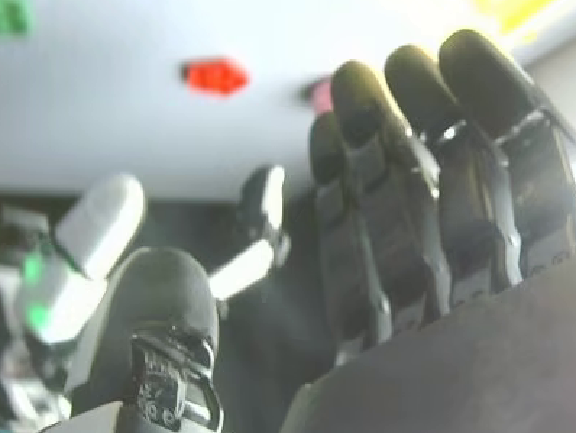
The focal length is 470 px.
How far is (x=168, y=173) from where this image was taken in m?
0.60

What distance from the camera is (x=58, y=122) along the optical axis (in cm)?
45.5

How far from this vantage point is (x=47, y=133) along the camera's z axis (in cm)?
47.4

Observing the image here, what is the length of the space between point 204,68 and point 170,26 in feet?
0.15

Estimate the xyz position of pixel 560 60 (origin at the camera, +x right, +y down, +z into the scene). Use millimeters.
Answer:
(242, -141, 388)

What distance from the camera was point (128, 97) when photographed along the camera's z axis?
1.381 ft

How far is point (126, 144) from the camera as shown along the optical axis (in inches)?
20.07

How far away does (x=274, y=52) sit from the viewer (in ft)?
1.21

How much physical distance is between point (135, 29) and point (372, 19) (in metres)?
0.16

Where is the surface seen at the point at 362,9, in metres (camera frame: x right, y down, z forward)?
(0.051, -0.143, 0.325)

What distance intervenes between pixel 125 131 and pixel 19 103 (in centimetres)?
8.7

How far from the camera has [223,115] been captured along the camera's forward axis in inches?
18.28

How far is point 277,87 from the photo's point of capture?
0.42 metres

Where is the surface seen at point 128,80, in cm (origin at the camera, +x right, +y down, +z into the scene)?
(-12.0, -10.5, 39.7)

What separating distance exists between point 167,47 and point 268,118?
13.9cm

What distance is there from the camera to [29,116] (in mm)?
440
